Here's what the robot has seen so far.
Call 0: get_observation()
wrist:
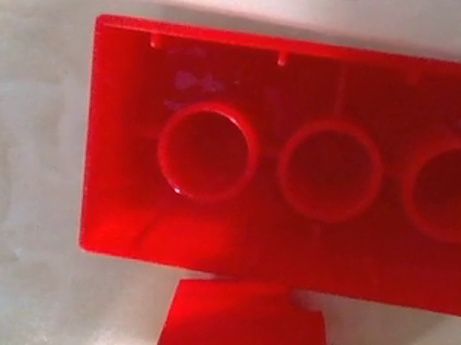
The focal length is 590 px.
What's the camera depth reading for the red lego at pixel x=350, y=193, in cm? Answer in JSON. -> {"estimate_cm": 7.5}
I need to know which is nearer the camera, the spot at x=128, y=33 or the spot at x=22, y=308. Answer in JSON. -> {"estimate": "spot at x=128, y=33"}
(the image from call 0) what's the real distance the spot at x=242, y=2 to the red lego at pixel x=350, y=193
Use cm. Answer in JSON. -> {"estimate_cm": 2.8}
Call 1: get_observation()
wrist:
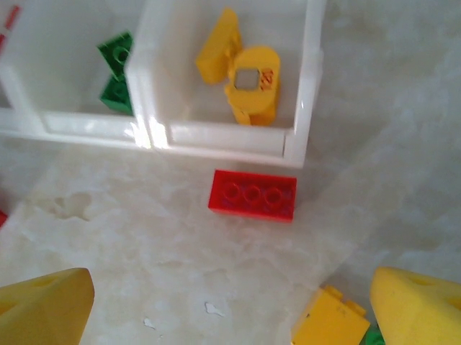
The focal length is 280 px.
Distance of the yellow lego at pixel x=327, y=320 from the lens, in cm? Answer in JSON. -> {"estimate_cm": 17.1}
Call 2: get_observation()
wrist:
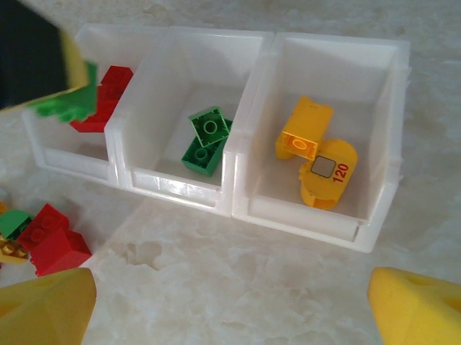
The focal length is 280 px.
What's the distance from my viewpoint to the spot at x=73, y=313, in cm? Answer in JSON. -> {"estimate_cm": 8.2}
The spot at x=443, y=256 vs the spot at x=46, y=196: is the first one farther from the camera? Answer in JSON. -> {"estimate": false}
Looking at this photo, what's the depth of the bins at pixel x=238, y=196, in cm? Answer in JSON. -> {"estimate_cm": 24.5}
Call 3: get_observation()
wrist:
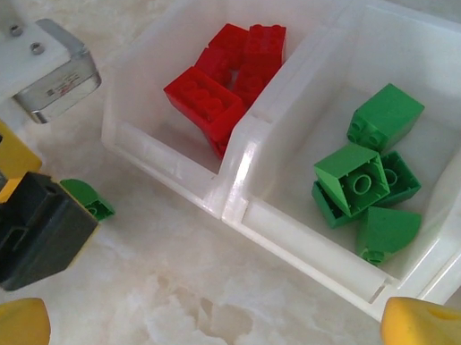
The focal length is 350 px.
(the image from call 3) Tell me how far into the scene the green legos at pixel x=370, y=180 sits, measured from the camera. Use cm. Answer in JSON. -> {"estimate_cm": 22.8}
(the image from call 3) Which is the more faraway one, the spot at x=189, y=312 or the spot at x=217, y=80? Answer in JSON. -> {"estimate": "spot at x=217, y=80"}
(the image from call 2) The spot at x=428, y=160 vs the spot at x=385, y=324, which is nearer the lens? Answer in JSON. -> {"estimate": "spot at x=385, y=324"}
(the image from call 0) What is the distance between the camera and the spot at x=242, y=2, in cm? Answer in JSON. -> {"estimate_cm": 6.4}
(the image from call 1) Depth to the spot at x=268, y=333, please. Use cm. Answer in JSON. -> {"estimate_cm": 20.3}
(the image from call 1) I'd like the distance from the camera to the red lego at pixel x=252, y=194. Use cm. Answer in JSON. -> {"estimate_cm": 21.5}
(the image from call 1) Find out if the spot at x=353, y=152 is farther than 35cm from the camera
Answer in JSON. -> {"estimate": false}
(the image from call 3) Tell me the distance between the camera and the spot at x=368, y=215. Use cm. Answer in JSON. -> {"estimate_cm": 22.5}
